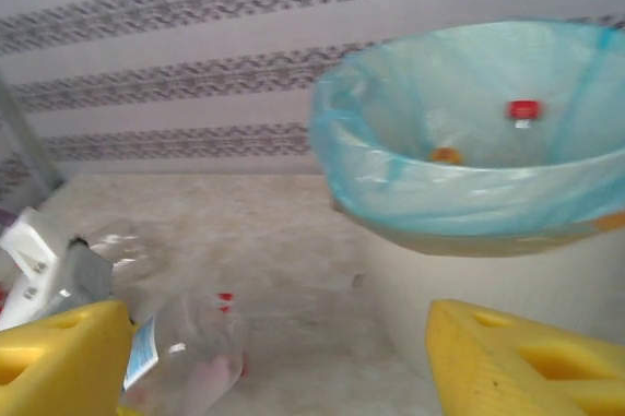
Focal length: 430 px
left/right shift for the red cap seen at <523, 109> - right by 25.5 cm
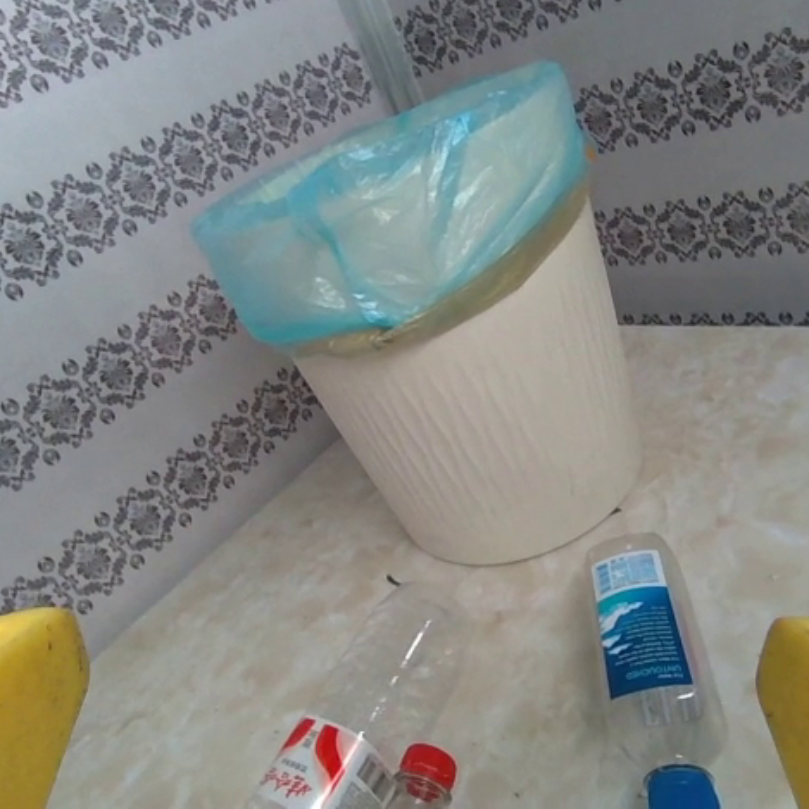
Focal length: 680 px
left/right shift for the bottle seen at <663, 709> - right by 11.5 cm
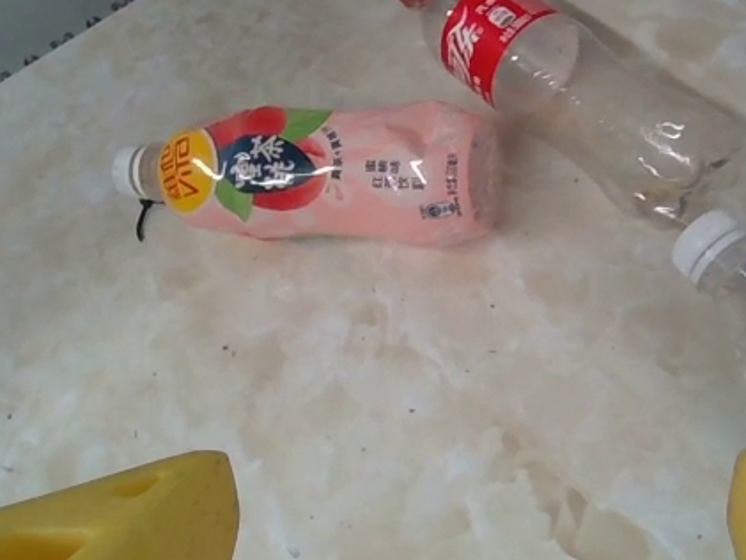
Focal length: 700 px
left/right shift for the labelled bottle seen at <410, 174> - left by 3.1 cm
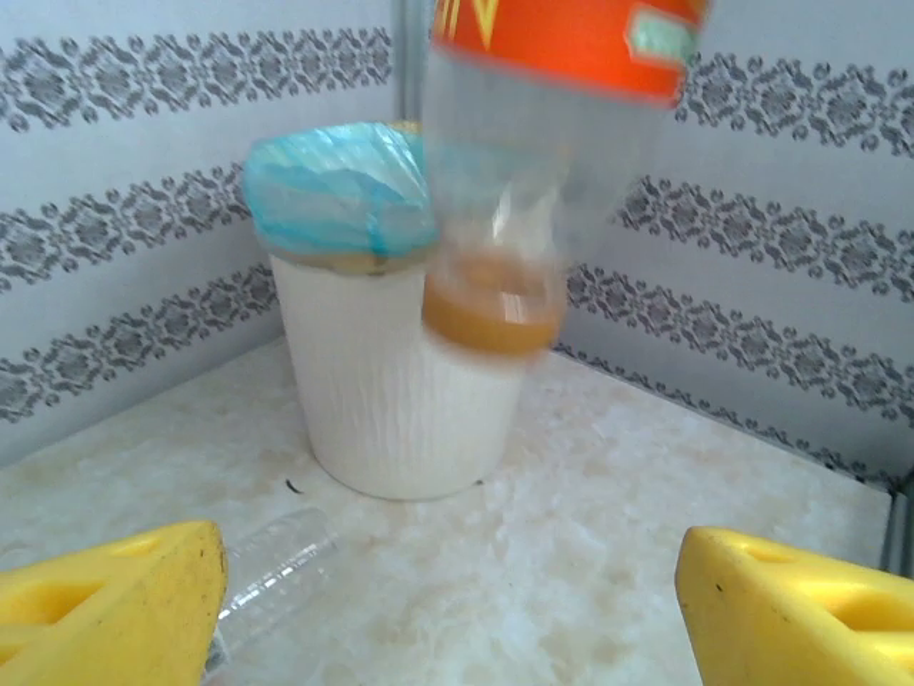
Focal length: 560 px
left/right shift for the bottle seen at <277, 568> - left by 14.4 cm
